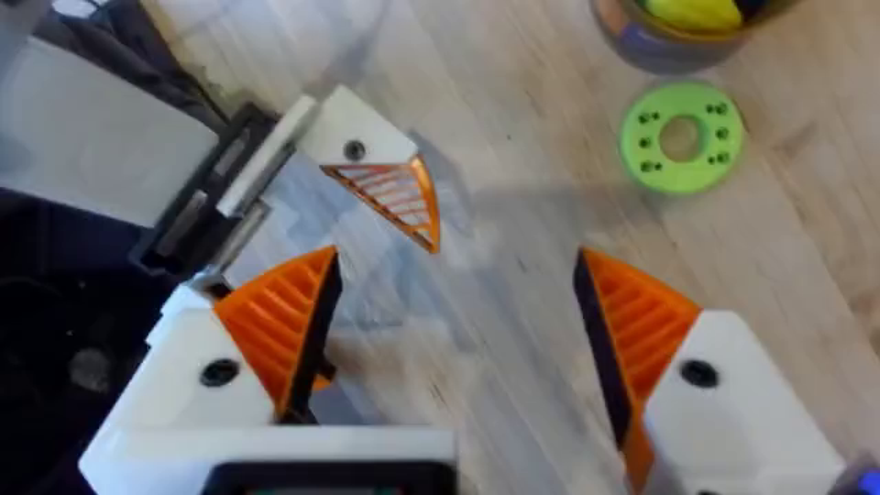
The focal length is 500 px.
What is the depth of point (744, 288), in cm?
41.9
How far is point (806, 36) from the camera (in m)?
0.39
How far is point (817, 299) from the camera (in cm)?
41.5
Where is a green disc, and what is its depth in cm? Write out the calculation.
Pixel: (692, 101)
Endpoints: (620, 138), (743, 138)
Size in the image = 743 - 620 = 123 px
True size ~ 9.2 cm
Depth = focal length * true size / size in the image = 500 * 9.2 / 123 = 37.4 cm
